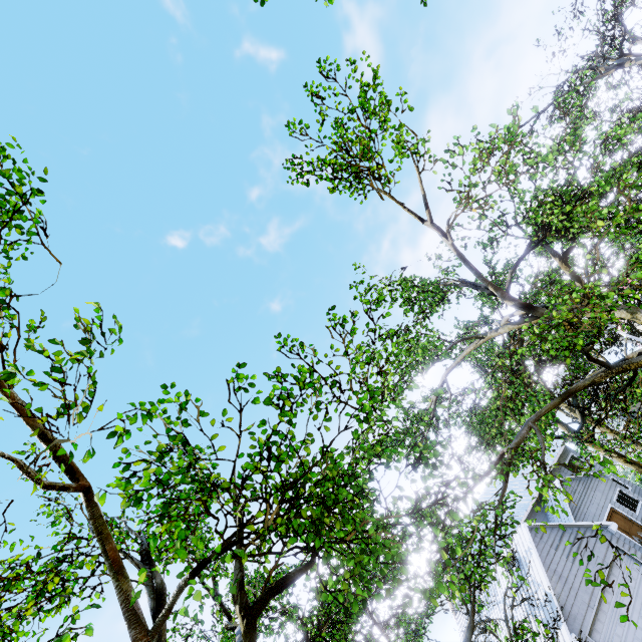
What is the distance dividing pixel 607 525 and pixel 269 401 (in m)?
22.6

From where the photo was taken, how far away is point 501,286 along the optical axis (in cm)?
1639

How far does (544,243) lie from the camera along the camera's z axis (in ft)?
32.0

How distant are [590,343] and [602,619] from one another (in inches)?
646

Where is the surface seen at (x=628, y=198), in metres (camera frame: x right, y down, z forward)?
(5.47, -2.19, 5.71)

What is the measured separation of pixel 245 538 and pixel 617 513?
29.8 m

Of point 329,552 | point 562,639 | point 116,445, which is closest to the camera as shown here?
point 116,445

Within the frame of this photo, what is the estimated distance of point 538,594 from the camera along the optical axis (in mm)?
16094

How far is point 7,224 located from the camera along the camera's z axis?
16.6 ft

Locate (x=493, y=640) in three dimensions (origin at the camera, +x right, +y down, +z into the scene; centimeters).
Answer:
(1125, 2090, 2100)

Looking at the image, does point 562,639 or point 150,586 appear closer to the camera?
point 150,586

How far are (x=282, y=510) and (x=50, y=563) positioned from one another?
4.07 meters

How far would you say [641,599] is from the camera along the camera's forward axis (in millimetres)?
15094

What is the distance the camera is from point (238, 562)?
16.0 ft

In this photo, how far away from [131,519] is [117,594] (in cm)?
658

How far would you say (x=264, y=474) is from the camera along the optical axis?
509 cm

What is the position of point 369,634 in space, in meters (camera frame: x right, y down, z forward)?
(1.68, 10.83, 11.09)

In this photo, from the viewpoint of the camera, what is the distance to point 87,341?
3.40 meters

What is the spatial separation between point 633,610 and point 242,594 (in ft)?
68.4

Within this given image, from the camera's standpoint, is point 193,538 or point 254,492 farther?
point 254,492

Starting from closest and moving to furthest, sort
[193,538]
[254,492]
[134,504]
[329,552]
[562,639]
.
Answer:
1. [193,538]
2. [134,504]
3. [329,552]
4. [254,492]
5. [562,639]

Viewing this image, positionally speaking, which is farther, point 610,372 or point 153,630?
point 610,372

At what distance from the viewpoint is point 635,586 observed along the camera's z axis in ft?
50.8
